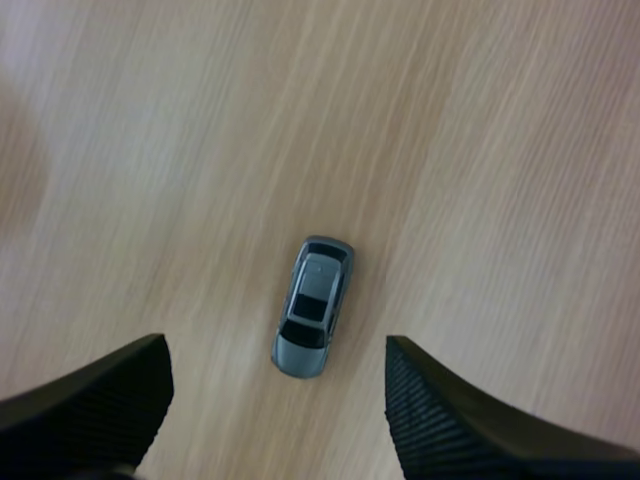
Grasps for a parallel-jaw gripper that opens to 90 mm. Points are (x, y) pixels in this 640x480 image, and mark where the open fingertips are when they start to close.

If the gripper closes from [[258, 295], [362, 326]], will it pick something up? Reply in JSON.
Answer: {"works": true}

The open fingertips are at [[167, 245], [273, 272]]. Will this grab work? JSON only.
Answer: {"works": false, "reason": "misses"}

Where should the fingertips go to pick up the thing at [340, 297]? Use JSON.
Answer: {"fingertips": [[264, 292], [359, 319]]}

